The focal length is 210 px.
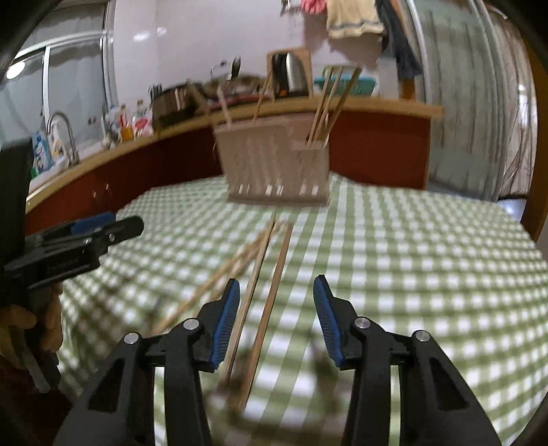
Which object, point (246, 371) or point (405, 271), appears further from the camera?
point (405, 271)

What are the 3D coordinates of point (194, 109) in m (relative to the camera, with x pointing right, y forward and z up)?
(-0.426, 0.916, 0.645)

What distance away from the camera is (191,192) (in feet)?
1.63

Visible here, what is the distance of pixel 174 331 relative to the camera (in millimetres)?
72

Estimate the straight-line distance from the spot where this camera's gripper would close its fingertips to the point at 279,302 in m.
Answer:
0.07

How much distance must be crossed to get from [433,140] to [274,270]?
58.32 inches

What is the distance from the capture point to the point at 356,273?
20.9cm

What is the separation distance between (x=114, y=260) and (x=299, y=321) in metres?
0.32

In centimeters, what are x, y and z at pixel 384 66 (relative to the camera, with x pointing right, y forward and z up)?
(47.4, 60.2, 71.1)

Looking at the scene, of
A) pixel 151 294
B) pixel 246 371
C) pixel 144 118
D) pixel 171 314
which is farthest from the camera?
pixel 144 118

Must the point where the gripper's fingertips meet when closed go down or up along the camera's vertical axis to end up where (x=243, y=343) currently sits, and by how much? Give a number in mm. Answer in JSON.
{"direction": "down", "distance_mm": 57}

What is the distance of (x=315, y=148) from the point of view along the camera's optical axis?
0.28m

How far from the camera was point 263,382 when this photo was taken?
0.13m

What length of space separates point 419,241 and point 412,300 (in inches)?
4.18

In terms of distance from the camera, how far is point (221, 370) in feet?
0.45

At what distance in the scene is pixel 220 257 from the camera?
0.26 m

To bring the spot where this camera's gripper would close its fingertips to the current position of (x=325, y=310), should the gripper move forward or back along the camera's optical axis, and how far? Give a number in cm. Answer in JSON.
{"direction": "back", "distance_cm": 3.5}

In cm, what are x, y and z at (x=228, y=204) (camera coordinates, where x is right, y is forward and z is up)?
(-9.0, 39.9, 5.3)

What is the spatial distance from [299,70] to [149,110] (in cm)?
92.3

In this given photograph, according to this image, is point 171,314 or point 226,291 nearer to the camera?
point 226,291

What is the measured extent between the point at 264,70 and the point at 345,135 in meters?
0.82

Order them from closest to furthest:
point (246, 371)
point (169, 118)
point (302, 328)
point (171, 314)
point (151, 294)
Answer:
point (246, 371)
point (302, 328)
point (171, 314)
point (151, 294)
point (169, 118)

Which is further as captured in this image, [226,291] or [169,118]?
[169,118]

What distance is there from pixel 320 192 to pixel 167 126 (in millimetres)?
989

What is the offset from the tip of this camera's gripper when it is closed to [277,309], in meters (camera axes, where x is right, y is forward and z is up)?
(0.002, 0.055, -0.035)

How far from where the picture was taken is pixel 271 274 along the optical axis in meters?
0.23

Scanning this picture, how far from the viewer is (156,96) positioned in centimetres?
80.8
